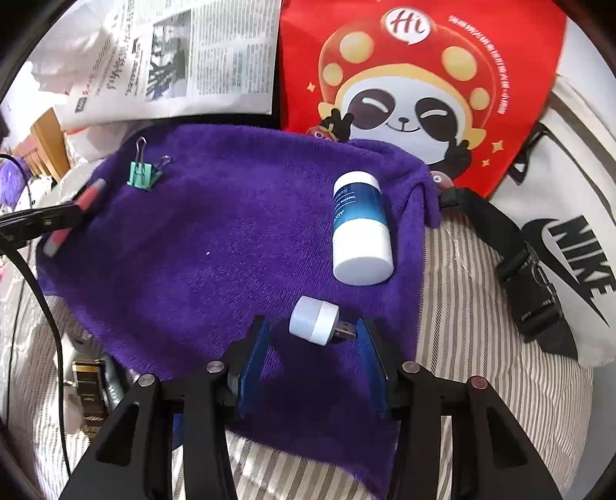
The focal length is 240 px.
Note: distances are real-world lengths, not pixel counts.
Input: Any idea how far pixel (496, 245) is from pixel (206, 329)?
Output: 9.9 inches
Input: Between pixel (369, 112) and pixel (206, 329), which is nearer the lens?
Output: Pixel (206, 329)
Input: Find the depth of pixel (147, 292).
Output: 5.4 inches
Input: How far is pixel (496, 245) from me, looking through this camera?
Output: 7.0 inches
